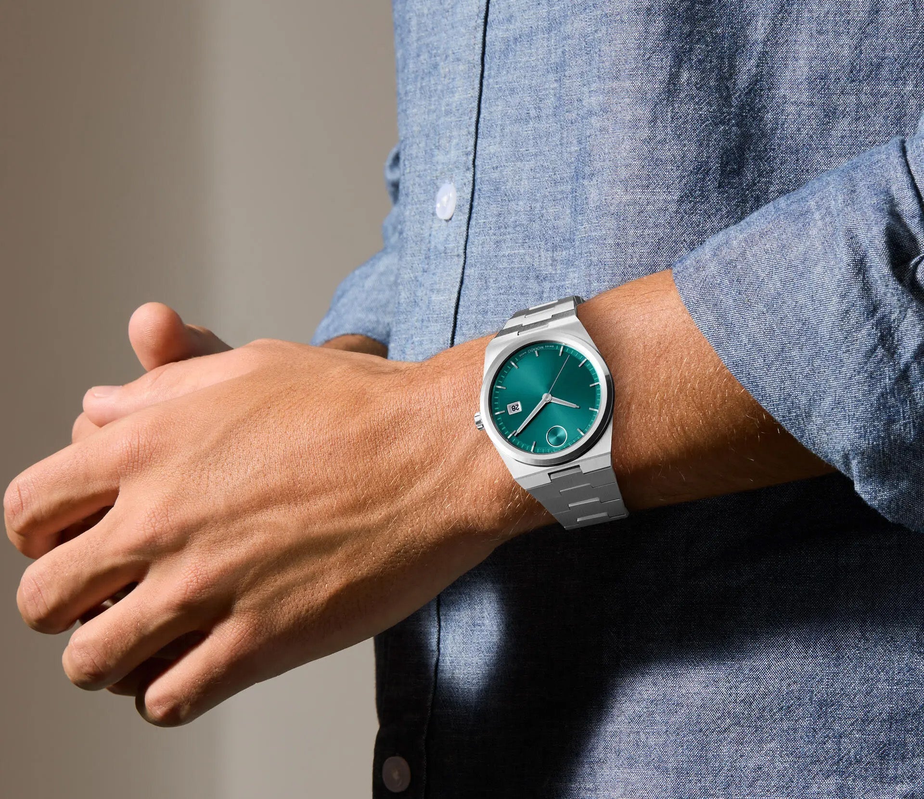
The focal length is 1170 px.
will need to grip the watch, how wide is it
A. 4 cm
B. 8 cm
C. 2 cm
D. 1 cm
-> A. 4 cm
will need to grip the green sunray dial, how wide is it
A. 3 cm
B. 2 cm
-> A. 3 cm
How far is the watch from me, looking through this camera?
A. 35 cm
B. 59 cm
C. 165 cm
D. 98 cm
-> A. 35 cm
